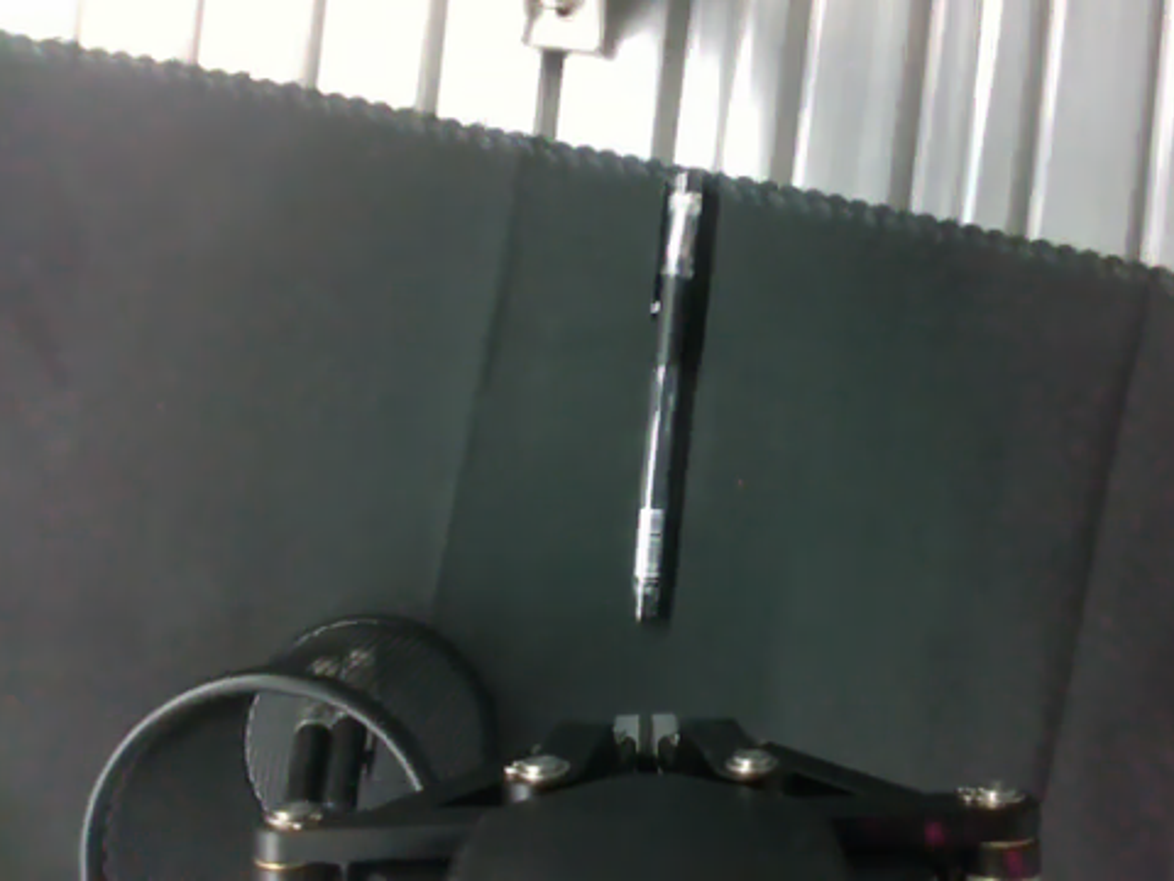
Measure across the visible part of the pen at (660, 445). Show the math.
Physical size ≈ 14.9 cm
Endpoints: (646, 620), (684, 172)
Size in pixels = √((684 − 646)² + (620 − 172)²) = 450 px
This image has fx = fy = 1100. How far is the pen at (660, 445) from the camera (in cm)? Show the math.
Distance = focal length × physical size ÷ size in pixels = 1100 × 14.9 ÷ 450 = 36.4 cm
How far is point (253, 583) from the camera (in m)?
0.362
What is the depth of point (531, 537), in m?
0.363
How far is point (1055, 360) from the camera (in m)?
0.365
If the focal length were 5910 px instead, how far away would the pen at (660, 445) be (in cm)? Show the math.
Distance = focal length × physical size ÷ size in pixels = 5910 × 14.9 ÷ 450 = 195.7 cm
